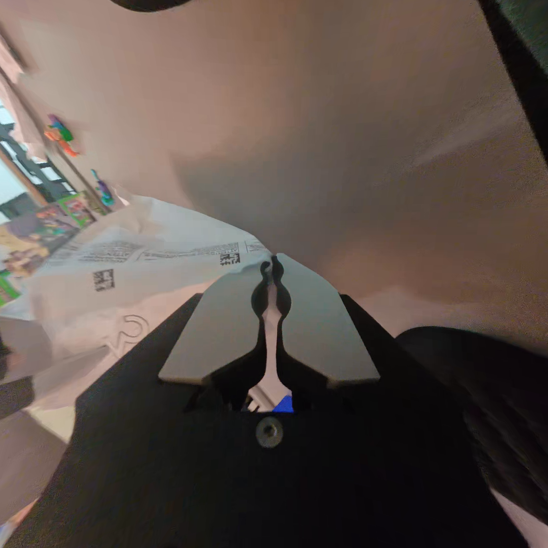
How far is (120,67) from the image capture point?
7.23 inches

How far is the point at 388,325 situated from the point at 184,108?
0.692 ft

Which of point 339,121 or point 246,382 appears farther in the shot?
point 339,121

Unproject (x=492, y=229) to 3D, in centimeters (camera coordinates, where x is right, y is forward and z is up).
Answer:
(8.7, 9.1, 1.8)

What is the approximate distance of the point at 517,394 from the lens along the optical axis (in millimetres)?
106

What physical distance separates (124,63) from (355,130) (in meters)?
0.196

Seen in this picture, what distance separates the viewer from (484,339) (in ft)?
0.385

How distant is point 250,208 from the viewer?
18.3cm

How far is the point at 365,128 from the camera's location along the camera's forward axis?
0.326 ft

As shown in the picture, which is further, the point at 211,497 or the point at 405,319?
the point at 405,319

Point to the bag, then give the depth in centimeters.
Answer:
[142, 267], 12.4 centimeters

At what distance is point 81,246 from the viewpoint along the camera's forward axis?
6.14 inches

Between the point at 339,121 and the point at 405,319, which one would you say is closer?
the point at 339,121

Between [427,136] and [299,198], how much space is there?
0.072 metres

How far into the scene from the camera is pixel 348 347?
0.239 ft

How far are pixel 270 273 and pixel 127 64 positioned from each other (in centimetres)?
20.2

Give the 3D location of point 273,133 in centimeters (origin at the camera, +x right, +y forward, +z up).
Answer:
(0.0, 13.0, 7.9)

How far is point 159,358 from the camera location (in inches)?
2.68
